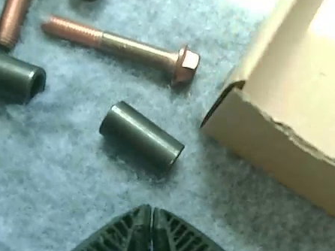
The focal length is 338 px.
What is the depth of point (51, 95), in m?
0.15
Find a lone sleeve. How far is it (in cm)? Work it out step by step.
Position in the image: (142, 136)
Edges: (106, 114), (174, 163)
Apparent span = √((174 − 106)² + (163 − 114)²) = 84 px
Actual span ≈ 3.5 cm
Depth = focal length × actual span ÷ apparent span = 338 × 3.5 ÷ 84 = 14.1 cm
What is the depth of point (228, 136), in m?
0.14
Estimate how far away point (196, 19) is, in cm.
17.4
